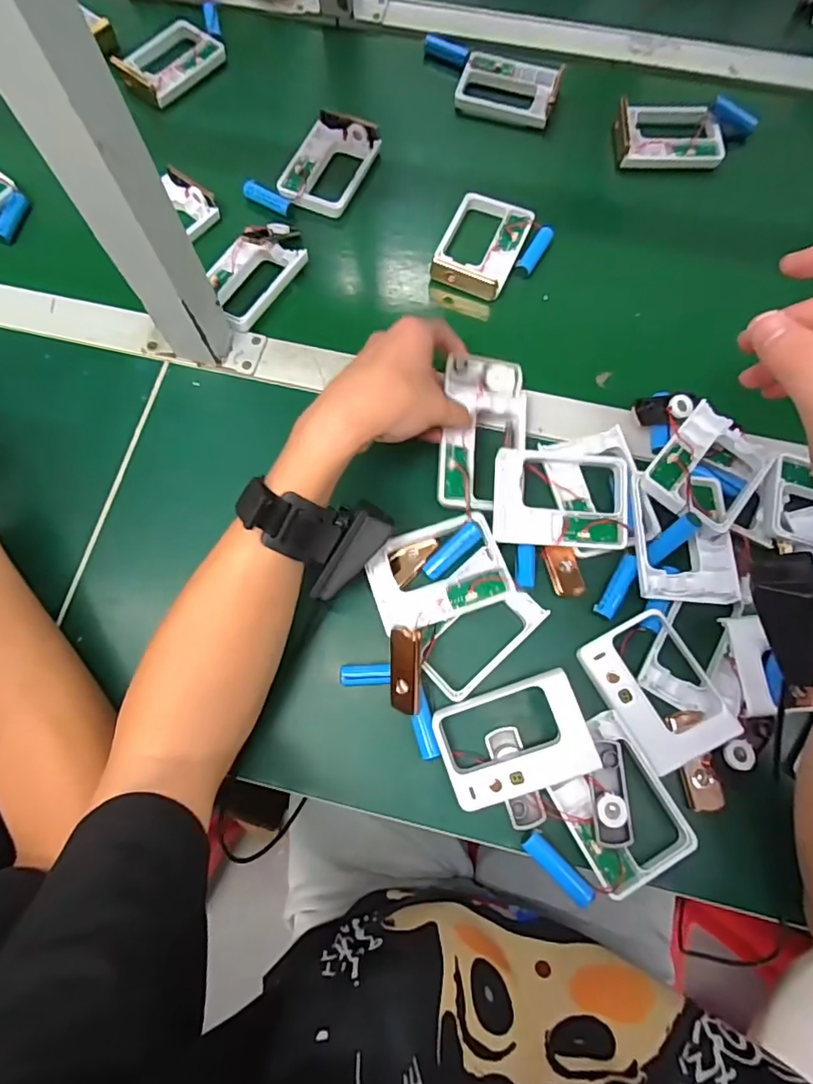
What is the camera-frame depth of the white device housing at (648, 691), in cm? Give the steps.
Opposite edges: (613, 628), (702, 757)
Real span parallel to the image plane ~ 10.6 cm
Span in pixels = sqrt((702 - 613)**2 + (757 - 628)**2) = 157 px
Focal length ~ 540 px
Distance = focal length * real span / span in pixels = 540 * 10.6 / 157 = 36.5 cm
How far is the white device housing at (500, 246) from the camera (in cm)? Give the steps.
Opposite edges: (501, 201), (459, 292)
Real span parallel to the image plane ~ 9.0 cm
Span in pixels = sqrt((501 - 459)**2 + (292 - 201)**2) = 100 px
Distance = focal length * real span / span in pixels = 540 * 9.0 / 100 = 48.6 cm
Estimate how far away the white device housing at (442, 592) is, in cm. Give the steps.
Opposite edges: (372, 598), (501, 554)
Real span parallel to the image plane ~ 9.6 cm
Span in pixels = sqrt((501 - 372)**2 + (598 - 554)**2) = 136 px
Distance = focal length * real span / span in pixels = 540 * 9.6 / 136 = 38.1 cm
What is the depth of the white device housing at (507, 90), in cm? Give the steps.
Opposite edges: (458, 80), (555, 101)
Real span parallel to the image plane ~ 10.0 cm
Span in pixels = sqrt((555 - 458)**2 + (101 - 80)**2) = 99 px
Distance = focal length * real span / span in pixels = 540 * 10.0 / 99 = 54.5 cm
